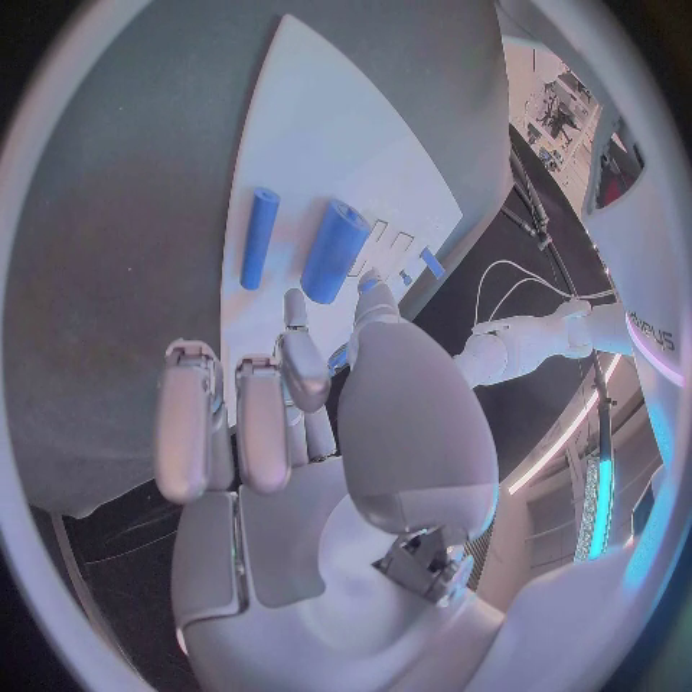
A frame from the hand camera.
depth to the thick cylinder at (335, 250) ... 12.3cm.
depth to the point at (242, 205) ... 8.8cm.
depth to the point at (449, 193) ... 20.8cm.
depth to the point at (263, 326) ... 17.5cm.
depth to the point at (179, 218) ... 7.1cm.
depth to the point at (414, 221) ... 20.7cm.
